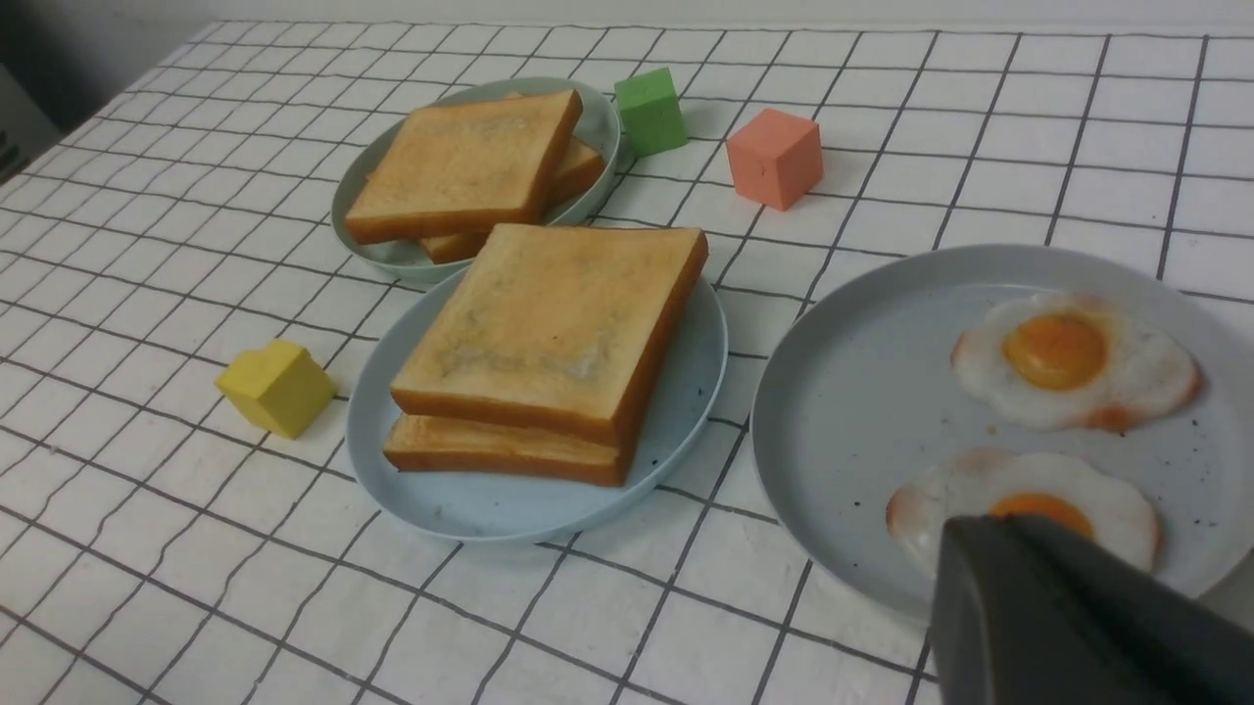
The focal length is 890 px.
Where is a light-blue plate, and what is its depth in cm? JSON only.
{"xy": [481, 507], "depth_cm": 39.6}
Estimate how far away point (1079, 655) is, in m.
0.078
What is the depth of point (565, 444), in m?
0.387
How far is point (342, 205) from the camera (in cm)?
56.1
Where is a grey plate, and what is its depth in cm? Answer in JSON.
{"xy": [864, 414], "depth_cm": 37.6}
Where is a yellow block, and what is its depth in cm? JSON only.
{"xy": [276, 385], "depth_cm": 44.1}
